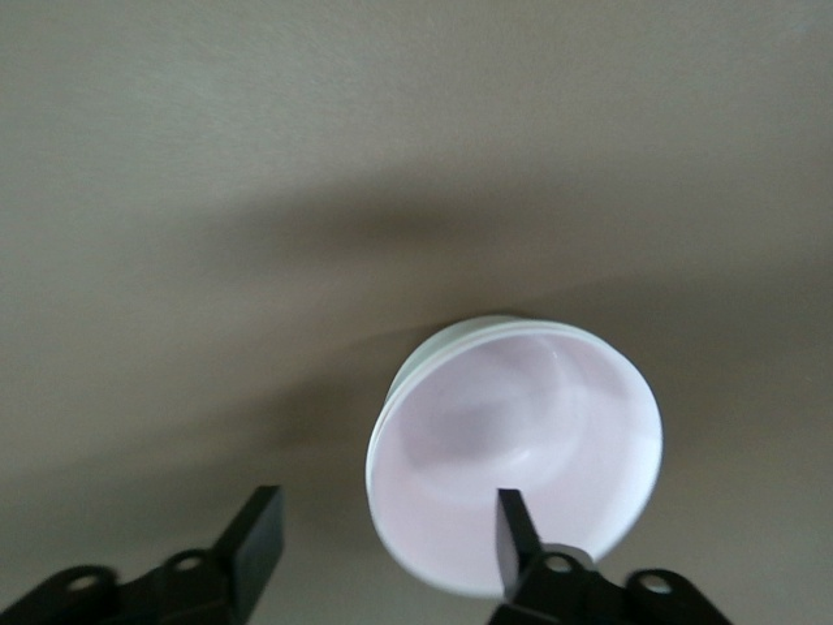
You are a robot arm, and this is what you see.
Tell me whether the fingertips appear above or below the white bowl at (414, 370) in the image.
Below
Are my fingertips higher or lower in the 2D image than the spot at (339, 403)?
Lower
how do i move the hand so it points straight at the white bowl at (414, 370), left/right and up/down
0.8 cm to the right / 3.7 cm up
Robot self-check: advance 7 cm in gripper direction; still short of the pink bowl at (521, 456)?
Yes
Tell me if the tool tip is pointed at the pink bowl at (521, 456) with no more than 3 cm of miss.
No
